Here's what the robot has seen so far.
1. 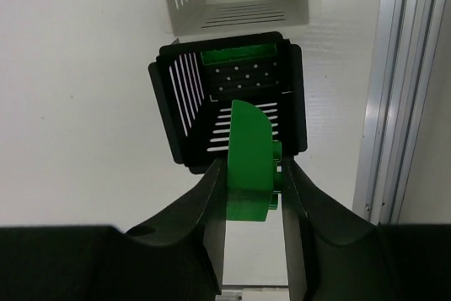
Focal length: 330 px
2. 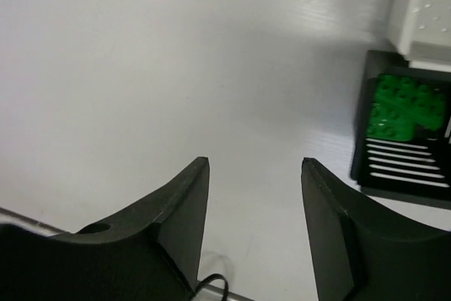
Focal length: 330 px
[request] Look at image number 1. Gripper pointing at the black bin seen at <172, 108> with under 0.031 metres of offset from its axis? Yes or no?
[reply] no
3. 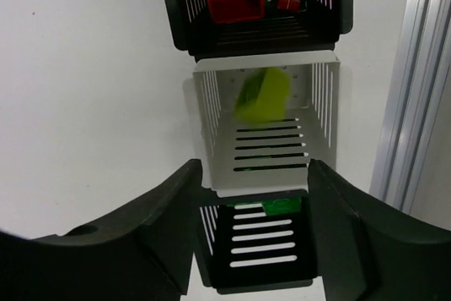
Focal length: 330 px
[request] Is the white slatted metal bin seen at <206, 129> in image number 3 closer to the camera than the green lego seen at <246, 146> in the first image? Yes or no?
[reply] no
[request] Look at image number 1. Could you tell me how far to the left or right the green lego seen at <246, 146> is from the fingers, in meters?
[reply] 0.003 metres to the left
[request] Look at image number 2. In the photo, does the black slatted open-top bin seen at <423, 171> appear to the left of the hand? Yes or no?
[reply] no
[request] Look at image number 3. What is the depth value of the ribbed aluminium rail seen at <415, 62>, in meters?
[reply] 0.296 metres
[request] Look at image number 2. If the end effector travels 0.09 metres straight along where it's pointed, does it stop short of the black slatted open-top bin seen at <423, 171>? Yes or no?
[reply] no
